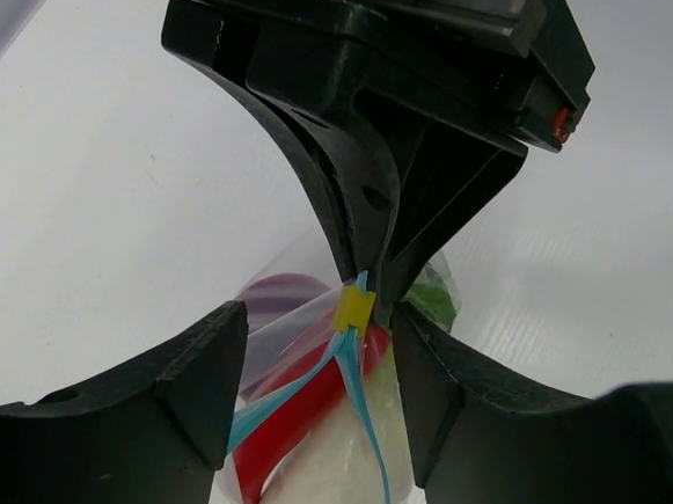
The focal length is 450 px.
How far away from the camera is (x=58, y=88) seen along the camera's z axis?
42.9 cm

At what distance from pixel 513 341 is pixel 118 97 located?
0.417m

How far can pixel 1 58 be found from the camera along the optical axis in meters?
0.438

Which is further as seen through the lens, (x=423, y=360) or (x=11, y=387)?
(x=11, y=387)

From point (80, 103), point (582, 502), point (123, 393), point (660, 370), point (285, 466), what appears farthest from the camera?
point (80, 103)

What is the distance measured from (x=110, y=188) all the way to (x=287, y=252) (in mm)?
172

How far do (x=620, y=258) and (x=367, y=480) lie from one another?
1.057 feet

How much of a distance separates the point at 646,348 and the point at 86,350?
0.463 meters

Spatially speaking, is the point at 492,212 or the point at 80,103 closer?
the point at 492,212

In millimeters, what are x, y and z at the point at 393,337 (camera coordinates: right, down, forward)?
(19, 29, 154)

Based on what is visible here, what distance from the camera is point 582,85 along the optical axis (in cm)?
11.7

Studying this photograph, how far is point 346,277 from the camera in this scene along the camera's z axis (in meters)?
0.153

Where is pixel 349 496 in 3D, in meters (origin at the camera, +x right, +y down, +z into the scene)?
(0.005, 0.095, 0.174)

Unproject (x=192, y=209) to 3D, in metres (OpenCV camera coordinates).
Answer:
(-0.126, -0.038, 0.399)

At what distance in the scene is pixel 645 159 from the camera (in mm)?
405

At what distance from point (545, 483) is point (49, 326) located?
1.386 ft

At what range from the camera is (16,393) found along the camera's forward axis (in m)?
0.365

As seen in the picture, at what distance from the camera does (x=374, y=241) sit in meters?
0.129

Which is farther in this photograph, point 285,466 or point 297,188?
point 297,188

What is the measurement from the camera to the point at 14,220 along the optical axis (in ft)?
1.309

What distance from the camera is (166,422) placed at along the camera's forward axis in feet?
0.266

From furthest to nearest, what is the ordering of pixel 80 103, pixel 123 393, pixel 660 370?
pixel 80 103 → pixel 660 370 → pixel 123 393
